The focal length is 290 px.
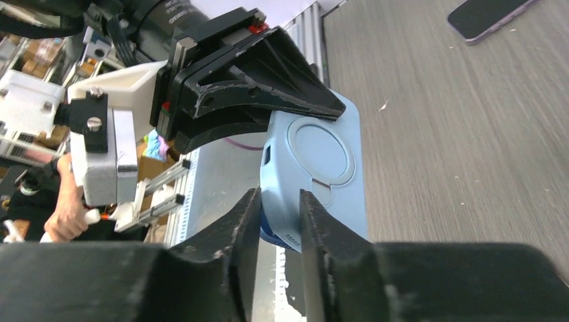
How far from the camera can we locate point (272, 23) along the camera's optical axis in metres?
0.79

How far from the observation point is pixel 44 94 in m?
0.13

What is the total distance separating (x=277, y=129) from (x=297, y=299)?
35.8 centimetres

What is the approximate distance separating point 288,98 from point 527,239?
29.0cm

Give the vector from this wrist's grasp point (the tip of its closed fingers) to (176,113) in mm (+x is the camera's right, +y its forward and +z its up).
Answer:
(-61, 21, 45)

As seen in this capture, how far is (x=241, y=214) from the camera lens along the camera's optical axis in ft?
0.34

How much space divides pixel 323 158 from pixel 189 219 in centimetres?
67.6

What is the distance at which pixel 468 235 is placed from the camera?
1.081 feet

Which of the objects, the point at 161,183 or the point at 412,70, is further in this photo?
the point at 161,183

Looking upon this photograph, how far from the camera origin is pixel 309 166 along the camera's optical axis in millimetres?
185

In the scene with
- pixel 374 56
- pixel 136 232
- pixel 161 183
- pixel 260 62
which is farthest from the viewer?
pixel 136 232

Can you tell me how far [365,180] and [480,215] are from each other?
160 millimetres

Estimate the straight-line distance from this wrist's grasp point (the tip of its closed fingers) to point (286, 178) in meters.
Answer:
0.02

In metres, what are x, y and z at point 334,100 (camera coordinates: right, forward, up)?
(0.037, 0.222, 0.047)

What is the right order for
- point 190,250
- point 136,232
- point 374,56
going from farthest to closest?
point 136,232
point 374,56
point 190,250

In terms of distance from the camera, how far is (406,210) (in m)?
0.39

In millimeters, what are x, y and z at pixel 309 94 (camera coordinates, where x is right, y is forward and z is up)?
(17, 212, 49)

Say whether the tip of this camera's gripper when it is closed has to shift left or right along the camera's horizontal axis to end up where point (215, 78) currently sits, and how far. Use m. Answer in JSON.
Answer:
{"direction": "left", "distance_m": 0.038}

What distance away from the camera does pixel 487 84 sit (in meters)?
0.37

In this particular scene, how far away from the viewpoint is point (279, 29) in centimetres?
20.7

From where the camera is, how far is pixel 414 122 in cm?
42.6

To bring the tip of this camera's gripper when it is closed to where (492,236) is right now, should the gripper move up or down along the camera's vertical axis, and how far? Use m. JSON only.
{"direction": "down", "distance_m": 0.064}

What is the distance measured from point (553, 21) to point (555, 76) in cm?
7.6

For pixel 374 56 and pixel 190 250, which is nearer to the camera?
pixel 190 250

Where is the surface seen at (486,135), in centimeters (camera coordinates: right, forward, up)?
(24.6, 35.2, 3.3)

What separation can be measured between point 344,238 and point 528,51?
41.9cm

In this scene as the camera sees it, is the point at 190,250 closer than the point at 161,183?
Yes
